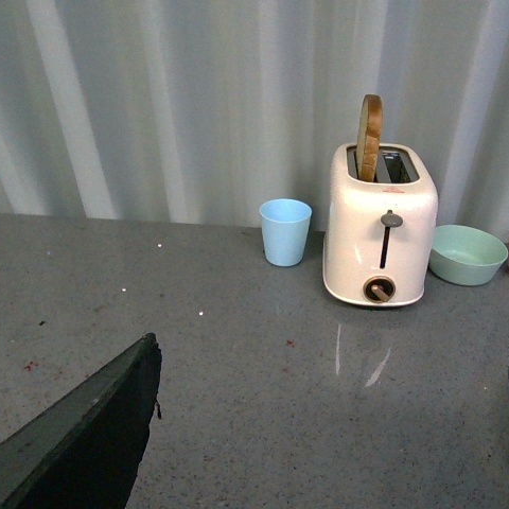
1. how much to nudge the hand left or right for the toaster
Right 3.4 in.
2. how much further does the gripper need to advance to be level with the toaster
About 13.5 in.
